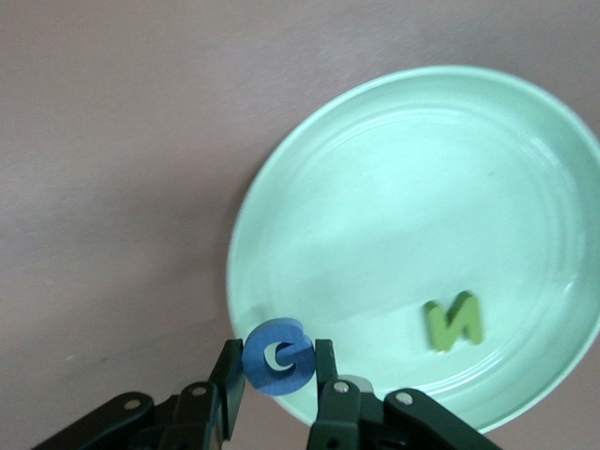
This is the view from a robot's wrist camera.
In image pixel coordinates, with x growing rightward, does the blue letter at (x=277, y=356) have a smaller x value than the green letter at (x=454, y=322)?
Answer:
Yes
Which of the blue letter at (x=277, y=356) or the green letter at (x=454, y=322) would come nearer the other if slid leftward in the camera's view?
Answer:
The green letter
